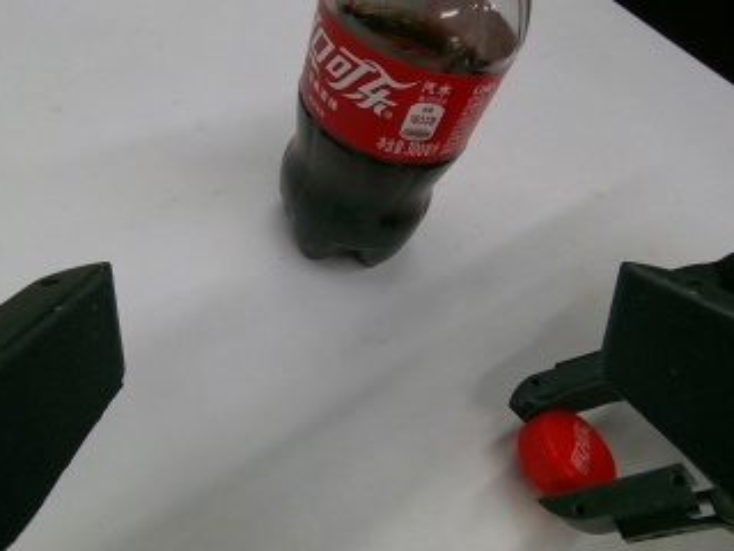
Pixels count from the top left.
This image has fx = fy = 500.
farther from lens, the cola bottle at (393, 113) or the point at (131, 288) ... the point at (131, 288)
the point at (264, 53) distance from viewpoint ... 278 mm
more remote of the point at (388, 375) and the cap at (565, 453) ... the point at (388, 375)
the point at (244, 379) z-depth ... 171 mm
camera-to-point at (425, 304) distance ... 213 mm
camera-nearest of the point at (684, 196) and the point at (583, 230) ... the point at (583, 230)
